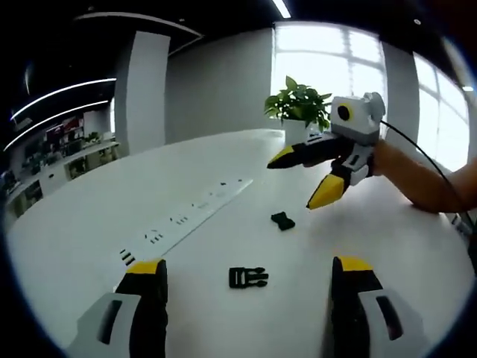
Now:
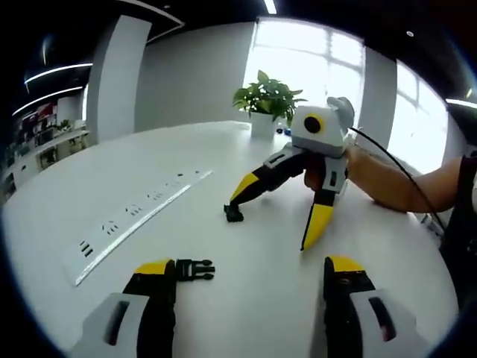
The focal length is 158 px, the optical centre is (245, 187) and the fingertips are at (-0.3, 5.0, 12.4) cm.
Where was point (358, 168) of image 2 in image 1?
[392, 165]
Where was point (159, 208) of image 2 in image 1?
[206, 217]
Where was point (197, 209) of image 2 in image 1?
[245, 218]
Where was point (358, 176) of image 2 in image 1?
[391, 172]
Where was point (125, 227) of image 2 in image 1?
[171, 235]
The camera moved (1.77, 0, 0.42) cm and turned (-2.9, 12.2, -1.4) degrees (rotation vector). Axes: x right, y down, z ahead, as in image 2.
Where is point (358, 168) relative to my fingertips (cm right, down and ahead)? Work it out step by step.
Match in image 1: (392, 165)
Lens distortion: too large to triangulate
Estimated depth: about 23.4 cm
Right of the camera: about 20.7 cm
Down from the camera: about -3.6 cm
From the fingertips = (right, down, depth) - fingertips = (20.7, -3.6, 23.4) - (-0.3, 5.0, 12.4) = (21.0, -8.6, 11.0) cm
Would the fingertips close on that exact spot? no
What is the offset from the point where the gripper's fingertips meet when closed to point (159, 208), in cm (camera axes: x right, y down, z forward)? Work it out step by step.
Match in image 1: (206, 217)
Lens distortion: too large to triangulate
Estimated depth: about 18.1 cm
Right of the camera: about -11.2 cm
Down from the camera: about 2.6 cm
From the fingertips = (right, down, depth) - fingertips = (-11.2, 2.6, 18.1) - (-0.3, 5.0, 12.4) = (-10.9, -2.4, 5.7) cm
Would the fingertips close on that exact spot? no
